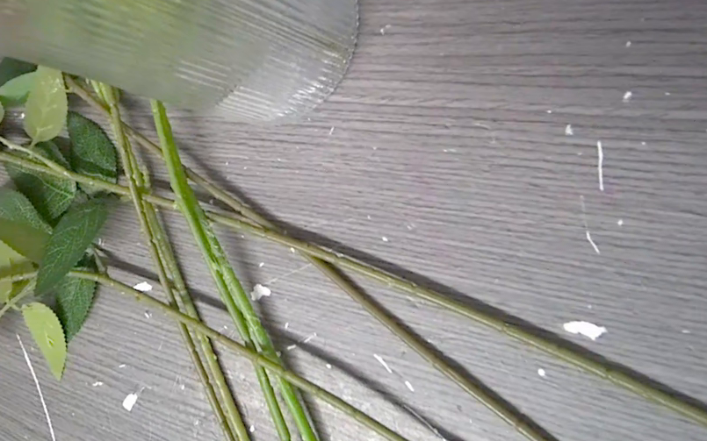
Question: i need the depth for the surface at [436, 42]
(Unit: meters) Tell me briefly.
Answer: The surface at [436, 42] is at a depth of 0.253m.

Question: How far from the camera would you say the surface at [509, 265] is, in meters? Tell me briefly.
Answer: The distance from the camera to the surface at [509, 265] is 0.251m.

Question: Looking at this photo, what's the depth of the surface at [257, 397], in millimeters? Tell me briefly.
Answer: The surface at [257, 397] has a depth from the camera of 295mm.

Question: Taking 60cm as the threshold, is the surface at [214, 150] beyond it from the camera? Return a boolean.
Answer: false

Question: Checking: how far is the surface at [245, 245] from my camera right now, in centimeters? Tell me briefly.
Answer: The surface at [245, 245] has a depth from the camera of 29.1cm.

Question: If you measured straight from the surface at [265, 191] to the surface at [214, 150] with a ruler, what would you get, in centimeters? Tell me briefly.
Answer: The distance of the surface at [265, 191] from the surface at [214, 150] is about 3.6cm.

